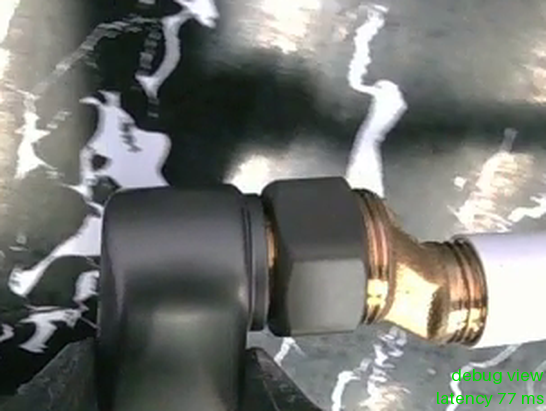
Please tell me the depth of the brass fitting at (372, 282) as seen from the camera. 113mm
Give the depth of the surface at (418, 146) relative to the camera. 168mm
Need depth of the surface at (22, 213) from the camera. 160mm
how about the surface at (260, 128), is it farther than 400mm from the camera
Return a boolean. false
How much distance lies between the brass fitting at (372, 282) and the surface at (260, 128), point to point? 58mm
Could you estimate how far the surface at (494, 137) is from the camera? 171mm
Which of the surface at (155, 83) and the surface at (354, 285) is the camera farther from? the surface at (155, 83)
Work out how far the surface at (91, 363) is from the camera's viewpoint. 121mm
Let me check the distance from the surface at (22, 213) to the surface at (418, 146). 93mm
